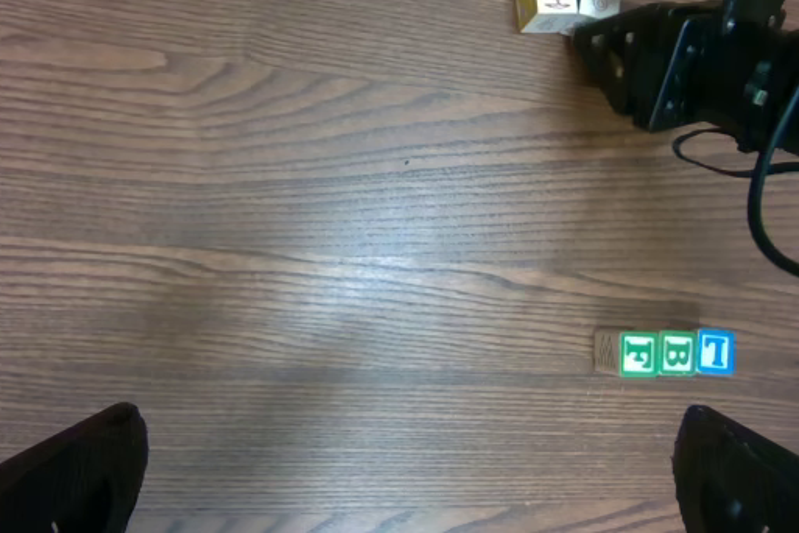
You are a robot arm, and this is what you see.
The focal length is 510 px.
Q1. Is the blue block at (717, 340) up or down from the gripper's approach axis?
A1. Down

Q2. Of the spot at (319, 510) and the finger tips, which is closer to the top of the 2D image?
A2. The finger tips

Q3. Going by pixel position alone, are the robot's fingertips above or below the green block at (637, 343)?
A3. Below

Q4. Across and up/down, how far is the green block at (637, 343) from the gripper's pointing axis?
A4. Right by 6.2in and down by 5.1in

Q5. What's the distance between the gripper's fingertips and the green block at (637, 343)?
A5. 11.5in

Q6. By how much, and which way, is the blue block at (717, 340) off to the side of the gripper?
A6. Right by 8.4in

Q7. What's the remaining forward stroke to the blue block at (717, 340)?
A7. 8.2in

